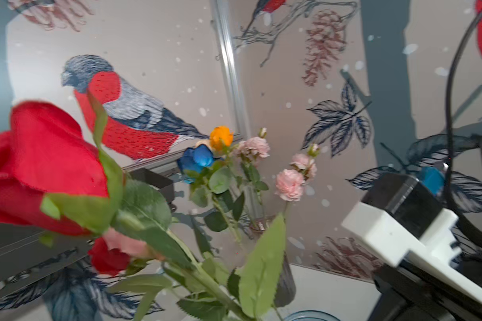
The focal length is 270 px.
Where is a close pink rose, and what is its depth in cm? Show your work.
Position in the image: (290, 180)
Endpoints: (287, 200), (291, 169)
Span in the image = sqrt((291 - 287)^2 + (200 - 169)^2) = 31 px
Actual span ≈ 6.9 cm
Depth = focal length * actual span / span in the image = 270 * 6.9 / 31 = 60.1 cm
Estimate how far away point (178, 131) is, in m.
0.77
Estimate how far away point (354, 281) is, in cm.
75.6
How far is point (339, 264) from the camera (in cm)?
86.2
